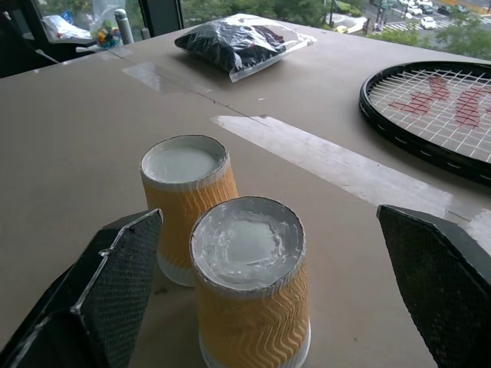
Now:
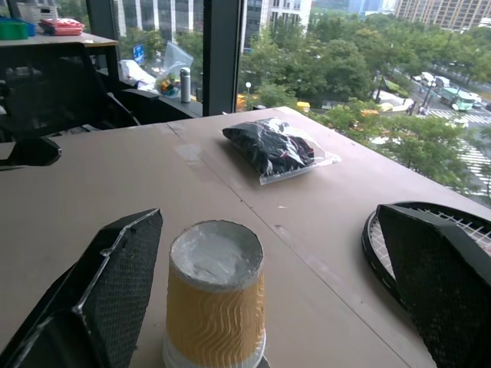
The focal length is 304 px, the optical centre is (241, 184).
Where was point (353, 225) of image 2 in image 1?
[347, 100]
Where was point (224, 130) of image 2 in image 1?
[176, 41]
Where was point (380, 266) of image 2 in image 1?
[390, 124]
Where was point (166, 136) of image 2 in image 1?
[109, 62]
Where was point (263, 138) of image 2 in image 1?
[223, 33]
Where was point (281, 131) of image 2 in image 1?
[242, 23]
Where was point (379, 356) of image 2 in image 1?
[415, 210]
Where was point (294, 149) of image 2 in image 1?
[261, 37]
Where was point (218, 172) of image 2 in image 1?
[180, 82]
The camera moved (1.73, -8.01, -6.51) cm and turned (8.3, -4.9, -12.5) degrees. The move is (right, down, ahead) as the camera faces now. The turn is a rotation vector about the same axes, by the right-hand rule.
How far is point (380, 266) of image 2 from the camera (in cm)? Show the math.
Match in image 1: (390, 124)
Lens distortion: small
With the camera's turn undone = (390, 124) rotated by (-8.3, 4.9, 12.5) degrees = (427, 204)
Parallax in y = 204 − 266 = -62 px
Pixels from centre = 204 − 184 = 20 px
Depth = (focal length × move down − pixels from centre × move ahead) ÷ parallax = (304 × (-8.01) − 20 × (-6.51)) ÷ (-62) = (-2435.04 − (-130.2)) ÷ (-62) = -2304.84 ÷ (-62) = 37.2 cm
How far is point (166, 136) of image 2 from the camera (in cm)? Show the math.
Match in image 1: (109, 62)
Lens distortion: small
With the camera's turn undone = (109, 62) rotated by (-8.3, 4.9, 12.5) degrees = (167, 92)
Parallax in y = 92 − 136 = -44 px
Pixels from centre = 92 − 184 = -92 px
Depth = (focal length × move down − pixels from centre × move ahead) ÷ parallax = (304 × (-8.01) − (-92) × (-6.51)) ÷ (-44) = (-2435.04 − 598.92) ÷ (-44) = -3033.96 ÷ (-44) = 69.0 cm
